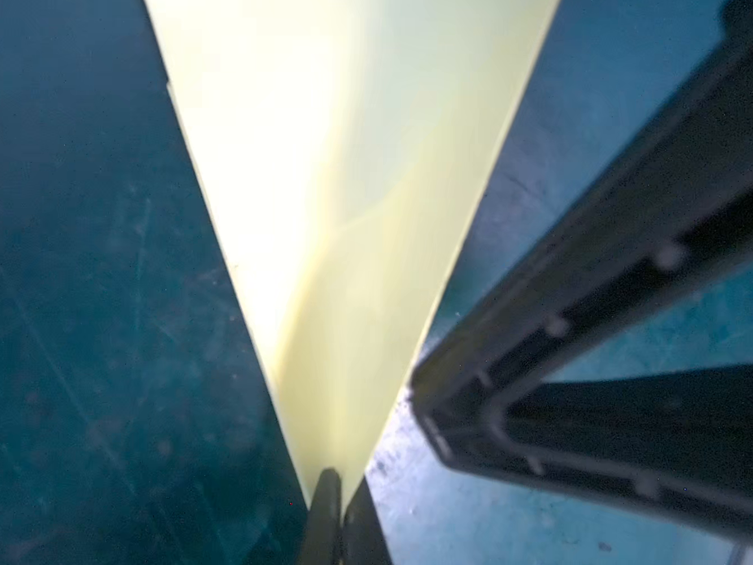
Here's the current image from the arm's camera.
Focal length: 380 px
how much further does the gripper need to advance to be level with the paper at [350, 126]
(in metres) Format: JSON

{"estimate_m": 0.053}

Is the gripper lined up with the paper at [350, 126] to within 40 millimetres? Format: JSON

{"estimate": false}

